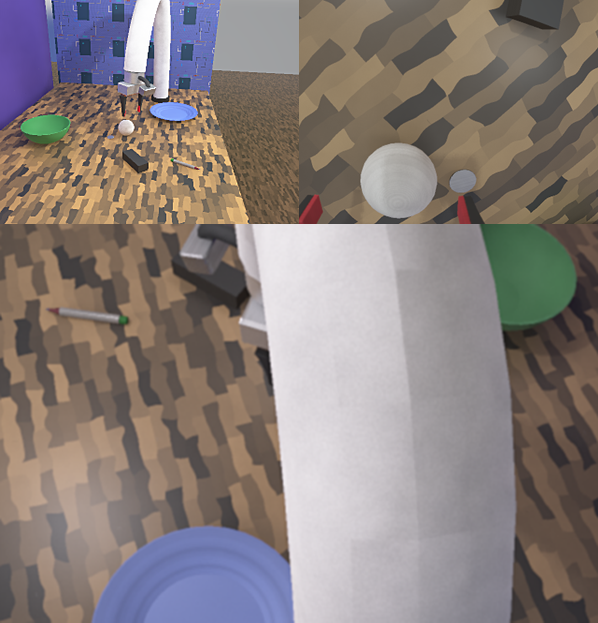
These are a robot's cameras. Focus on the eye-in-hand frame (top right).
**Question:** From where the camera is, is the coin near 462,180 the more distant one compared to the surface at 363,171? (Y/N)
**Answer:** Y

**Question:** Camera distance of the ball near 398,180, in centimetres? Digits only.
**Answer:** 15.1

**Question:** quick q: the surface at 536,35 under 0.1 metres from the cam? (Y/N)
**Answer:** N

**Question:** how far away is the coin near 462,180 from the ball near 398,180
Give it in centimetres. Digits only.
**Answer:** 8.2

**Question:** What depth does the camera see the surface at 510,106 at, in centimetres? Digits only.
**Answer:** 20.5

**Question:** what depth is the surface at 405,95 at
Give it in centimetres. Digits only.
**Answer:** 18.8

